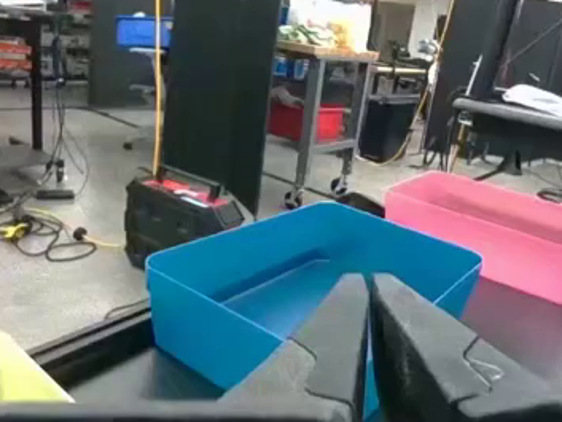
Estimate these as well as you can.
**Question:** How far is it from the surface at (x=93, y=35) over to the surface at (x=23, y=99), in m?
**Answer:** about 0.841 m

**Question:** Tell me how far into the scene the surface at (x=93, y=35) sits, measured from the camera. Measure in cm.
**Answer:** about 479.5 cm

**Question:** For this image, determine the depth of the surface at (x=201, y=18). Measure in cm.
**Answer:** about 314.7 cm

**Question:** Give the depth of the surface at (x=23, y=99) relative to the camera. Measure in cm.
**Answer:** about 456.6 cm

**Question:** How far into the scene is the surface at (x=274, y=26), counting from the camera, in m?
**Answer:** about 2.705 m

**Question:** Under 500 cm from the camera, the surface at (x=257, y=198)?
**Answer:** yes

